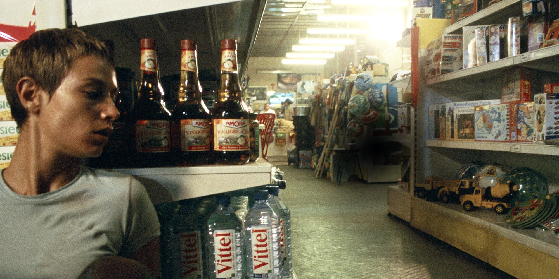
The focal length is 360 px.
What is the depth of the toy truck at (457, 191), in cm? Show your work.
Edges: (437, 191), (473, 190)
Physical size ~ 31.1 cm
Apparent size = sqrt((473 - 437)**2 + (191 - 190)**2) = 36 px
Depth = focal length * physical size / apparent size = 360 * 31.1 / 36 = 311.0 cm
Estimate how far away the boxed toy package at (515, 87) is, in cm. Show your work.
Edges: (518, 67), (518, 103)
Physical size ~ 26.2 cm
Apparent size = 103 - 67 = 36 px
Depth = focal length * physical size / apparent size = 360 * 26.2 / 36 = 262.0 cm
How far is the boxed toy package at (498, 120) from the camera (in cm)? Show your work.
Edges: (474, 122), (516, 122)
Physical size ~ 31.0 cm
Apparent size = 516 - 474 = 42 px
Depth = focal length * physical size / apparent size = 360 * 31.0 / 42 = 265.7 cm
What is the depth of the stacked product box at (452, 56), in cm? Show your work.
Edges: (450, 34), (450, 71)
Physical size ~ 32.6 cm
Apparent size = 71 - 34 = 37 px
Depth = focal length * physical size / apparent size = 360 * 32.6 / 37 = 317.2 cm
